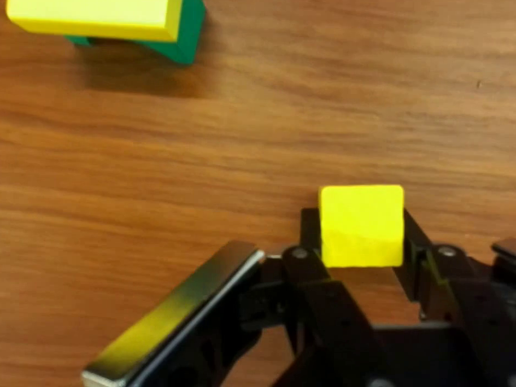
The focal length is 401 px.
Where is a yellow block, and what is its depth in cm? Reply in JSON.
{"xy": [88, 10], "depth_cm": 15.3}
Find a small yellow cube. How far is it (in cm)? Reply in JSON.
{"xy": [361, 225], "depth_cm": 15.2}
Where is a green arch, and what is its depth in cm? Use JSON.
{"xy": [191, 37], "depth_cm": 19.0}
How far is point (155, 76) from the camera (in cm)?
20.1
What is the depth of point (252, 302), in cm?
11.6
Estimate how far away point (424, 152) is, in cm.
19.1
